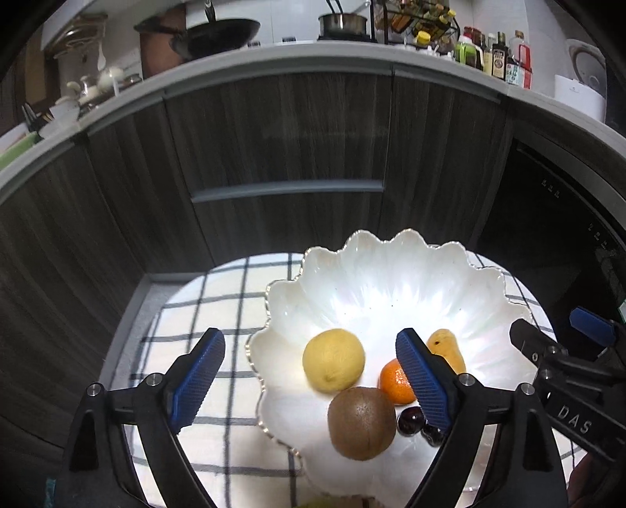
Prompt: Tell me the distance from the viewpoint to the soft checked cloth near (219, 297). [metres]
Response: Roughly 0.308 metres

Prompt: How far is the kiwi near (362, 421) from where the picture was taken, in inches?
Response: Roughly 5.8 inches

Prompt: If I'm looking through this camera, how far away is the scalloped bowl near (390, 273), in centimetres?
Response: Roughly 28.3 centimetres

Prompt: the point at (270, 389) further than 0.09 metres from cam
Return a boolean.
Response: True

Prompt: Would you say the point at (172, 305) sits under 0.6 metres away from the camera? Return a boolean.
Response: True

